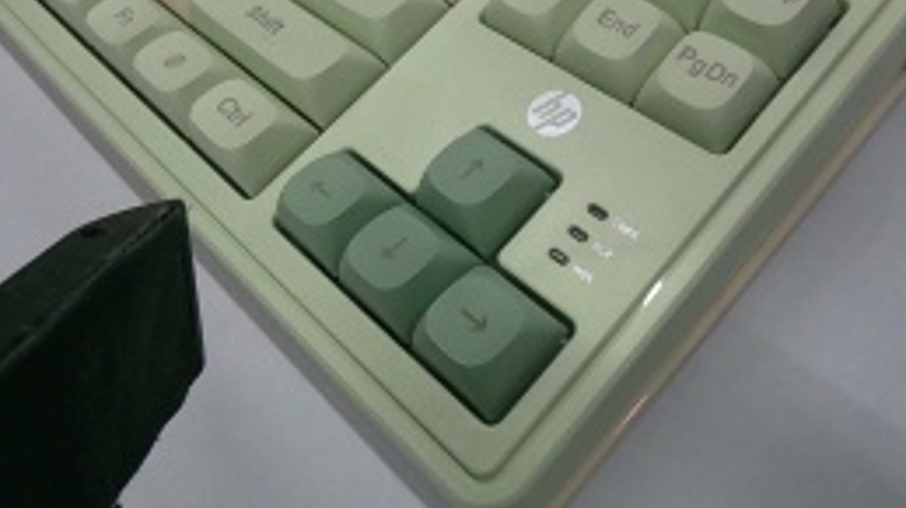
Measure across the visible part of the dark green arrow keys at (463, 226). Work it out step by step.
Actual span ≈ 3.6 cm
Opposite edges: (376, 321), (526, 159)
Apparent span = √((526 − 376)² + (321 − 159)²) = 221 px
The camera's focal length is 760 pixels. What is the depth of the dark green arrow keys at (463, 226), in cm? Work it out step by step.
Depth = focal length × actual span ÷ apparent span = 760 × 3.6 ÷ 221 = 12.4 cm
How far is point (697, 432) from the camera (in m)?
0.126
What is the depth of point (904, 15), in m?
0.133
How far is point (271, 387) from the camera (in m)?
0.140
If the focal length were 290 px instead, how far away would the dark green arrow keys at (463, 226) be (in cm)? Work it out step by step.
Depth = focal length × actual span ÷ apparent span = 290 × 3.6 ÷ 221 = 4.7 cm
